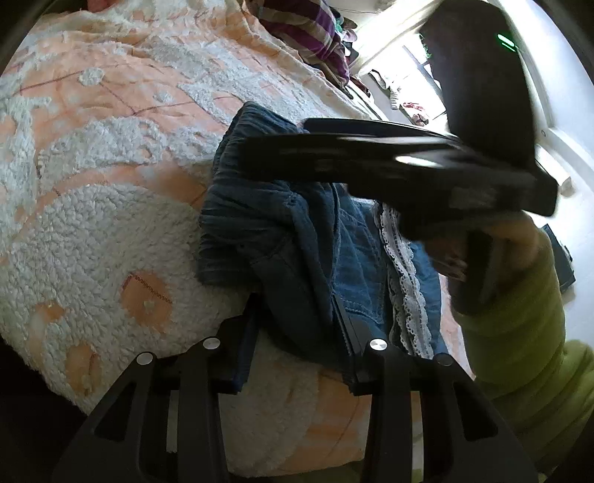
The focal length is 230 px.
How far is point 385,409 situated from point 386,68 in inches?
130.93

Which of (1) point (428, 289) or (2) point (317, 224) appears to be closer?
(2) point (317, 224)

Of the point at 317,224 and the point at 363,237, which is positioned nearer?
the point at 317,224

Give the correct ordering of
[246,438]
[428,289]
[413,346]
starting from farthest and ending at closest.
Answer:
[428,289] → [413,346] → [246,438]

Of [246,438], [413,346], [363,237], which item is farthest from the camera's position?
[363,237]

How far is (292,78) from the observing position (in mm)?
407

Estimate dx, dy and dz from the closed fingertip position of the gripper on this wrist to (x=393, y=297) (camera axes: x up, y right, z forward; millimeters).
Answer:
(-13, 89, 58)

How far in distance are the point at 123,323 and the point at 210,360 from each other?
3.9cm

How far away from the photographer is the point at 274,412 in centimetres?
9.6

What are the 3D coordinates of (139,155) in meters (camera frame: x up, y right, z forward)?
(0.051, -0.089, 0.101)

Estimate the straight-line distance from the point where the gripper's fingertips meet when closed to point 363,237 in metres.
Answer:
0.107

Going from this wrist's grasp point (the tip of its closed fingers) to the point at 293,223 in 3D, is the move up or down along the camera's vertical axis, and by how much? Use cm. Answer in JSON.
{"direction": "up", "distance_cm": 4.3}

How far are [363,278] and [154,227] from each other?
0.470ft

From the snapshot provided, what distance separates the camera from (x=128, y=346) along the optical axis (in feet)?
0.214

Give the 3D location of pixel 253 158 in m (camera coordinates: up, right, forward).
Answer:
(0.031, -0.015, 0.077)

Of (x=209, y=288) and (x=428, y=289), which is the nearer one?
(x=209, y=288)

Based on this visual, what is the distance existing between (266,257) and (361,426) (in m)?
0.148

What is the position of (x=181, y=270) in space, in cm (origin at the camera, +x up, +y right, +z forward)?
(-1.2, -5.3, 9.6)

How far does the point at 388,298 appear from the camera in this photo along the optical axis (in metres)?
0.191

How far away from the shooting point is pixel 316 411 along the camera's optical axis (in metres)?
0.111

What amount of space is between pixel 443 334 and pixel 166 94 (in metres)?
0.498

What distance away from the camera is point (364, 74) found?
81.24 inches

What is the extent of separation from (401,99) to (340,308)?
3484 mm

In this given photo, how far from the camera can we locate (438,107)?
2450 mm

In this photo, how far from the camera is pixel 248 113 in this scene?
102 millimetres

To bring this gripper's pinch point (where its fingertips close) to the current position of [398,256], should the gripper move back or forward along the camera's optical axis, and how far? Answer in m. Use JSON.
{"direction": "forward", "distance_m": 0.082}

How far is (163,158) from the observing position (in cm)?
11.4
